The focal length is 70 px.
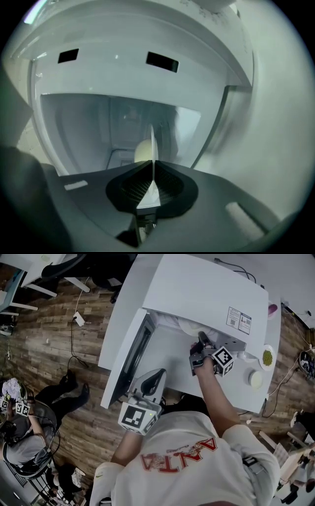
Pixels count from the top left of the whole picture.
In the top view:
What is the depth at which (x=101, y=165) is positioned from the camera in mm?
233

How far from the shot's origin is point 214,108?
77 mm

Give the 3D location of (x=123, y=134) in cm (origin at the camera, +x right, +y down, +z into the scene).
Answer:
(-17.3, 4.9, 36.4)

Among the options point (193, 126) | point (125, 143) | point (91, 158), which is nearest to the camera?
point (193, 126)

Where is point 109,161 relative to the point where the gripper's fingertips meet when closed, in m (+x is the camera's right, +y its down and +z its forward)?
(-0.209, 0.117, 0.180)

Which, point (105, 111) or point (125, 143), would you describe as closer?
point (105, 111)

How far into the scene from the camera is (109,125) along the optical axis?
32.1 centimetres

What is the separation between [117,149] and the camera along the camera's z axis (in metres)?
0.367

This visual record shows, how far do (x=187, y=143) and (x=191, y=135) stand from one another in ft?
0.050

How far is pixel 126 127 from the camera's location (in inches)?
13.92

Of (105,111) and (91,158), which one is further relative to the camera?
(105,111)

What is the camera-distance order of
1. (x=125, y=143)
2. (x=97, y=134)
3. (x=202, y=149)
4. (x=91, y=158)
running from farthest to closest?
1. (x=125, y=143)
2. (x=97, y=134)
3. (x=91, y=158)
4. (x=202, y=149)

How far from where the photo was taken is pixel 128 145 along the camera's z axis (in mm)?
384

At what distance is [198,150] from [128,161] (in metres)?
0.342

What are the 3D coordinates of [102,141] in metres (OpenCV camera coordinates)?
(-0.229, 0.071, 0.267)

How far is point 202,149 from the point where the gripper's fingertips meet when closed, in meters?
0.094

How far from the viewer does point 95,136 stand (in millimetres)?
216

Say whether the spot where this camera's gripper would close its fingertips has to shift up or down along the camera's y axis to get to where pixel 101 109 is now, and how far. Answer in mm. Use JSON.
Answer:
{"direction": "up", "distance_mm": 111}

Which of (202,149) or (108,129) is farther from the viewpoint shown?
(108,129)

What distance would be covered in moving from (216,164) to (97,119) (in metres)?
0.345

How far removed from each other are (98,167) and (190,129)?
0.328 metres

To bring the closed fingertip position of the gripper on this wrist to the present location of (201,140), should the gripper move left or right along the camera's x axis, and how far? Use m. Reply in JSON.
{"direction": "right", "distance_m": 0.069}

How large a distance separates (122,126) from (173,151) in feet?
0.994

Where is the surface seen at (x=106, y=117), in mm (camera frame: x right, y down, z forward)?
(-220, -32, 289)

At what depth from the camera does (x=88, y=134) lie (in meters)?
0.172

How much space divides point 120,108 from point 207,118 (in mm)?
333

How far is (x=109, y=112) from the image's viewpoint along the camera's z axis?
0.998 feet
